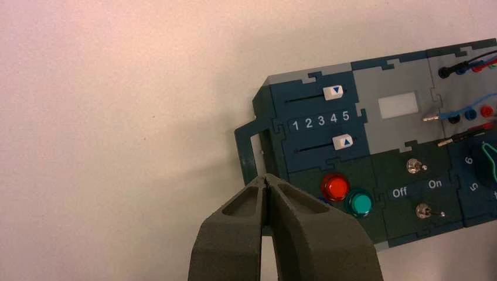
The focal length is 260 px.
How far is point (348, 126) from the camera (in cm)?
28.8
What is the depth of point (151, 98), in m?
0.348
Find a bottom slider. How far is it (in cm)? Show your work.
Position in the image: (343, 142)
Edges: (333, 144), (352, 139)
Apparent span = √((352 - 333)² + (144 - 139)²) = 20 px
Real span ≈ 2.0 cm
Distance from the camera = focal length × real span / apparent span = 260 × 2.0 / 20 = 26.0 cm
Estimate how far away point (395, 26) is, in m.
0.394
